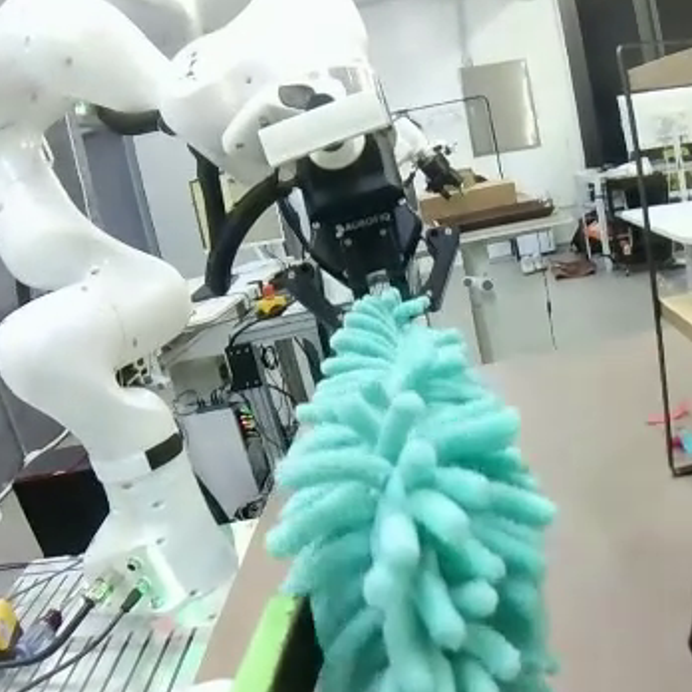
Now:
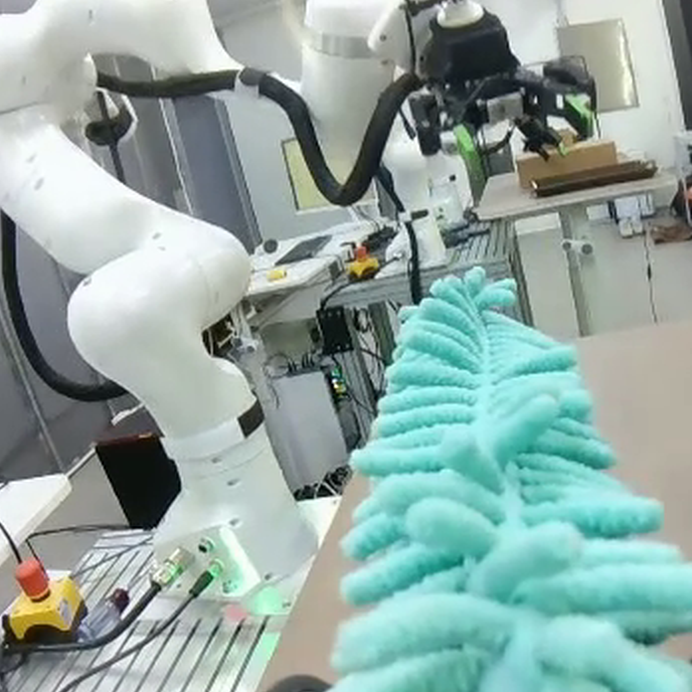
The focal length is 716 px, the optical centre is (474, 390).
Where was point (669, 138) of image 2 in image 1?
[569, 176]
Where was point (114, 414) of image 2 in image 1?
[26, 454]
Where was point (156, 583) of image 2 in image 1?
[89, 600]
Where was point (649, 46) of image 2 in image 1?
[551, 86]
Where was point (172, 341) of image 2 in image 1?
[103, 369]
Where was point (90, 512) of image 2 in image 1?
[5, 552]
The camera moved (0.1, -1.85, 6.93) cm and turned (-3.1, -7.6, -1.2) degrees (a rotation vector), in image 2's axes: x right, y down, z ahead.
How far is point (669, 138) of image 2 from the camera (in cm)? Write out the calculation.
Match in image 1: (569, 176)
Lens distortion: too large to triangulate
Estimated depth ≈ 587.1 cm
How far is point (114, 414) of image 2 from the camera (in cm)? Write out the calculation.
Match in image 1: (26, 454)
Lens distortion: too large to triangulate
Estimated depth ≈ 448.2 cm
